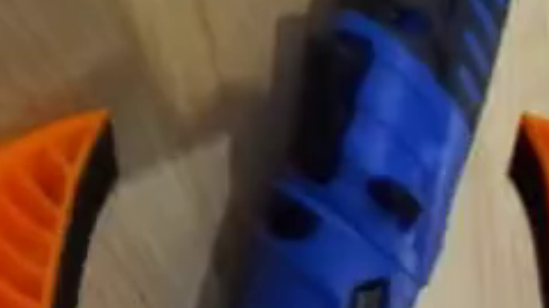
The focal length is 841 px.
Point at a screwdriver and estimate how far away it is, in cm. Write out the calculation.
Pixel: (384, 152)
Edges: (289, 133), (456, 185)
Apparent size = √((456 − 289)² + (185 − 133)²) = 175 px
Physical size ≈ 4.4 cm
Depth = focal length × physical size / apparent size = 841 × 4.4 / 175 = 21.1 cm
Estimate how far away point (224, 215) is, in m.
0.224
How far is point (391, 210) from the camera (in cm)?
20.7
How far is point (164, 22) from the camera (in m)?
0.196
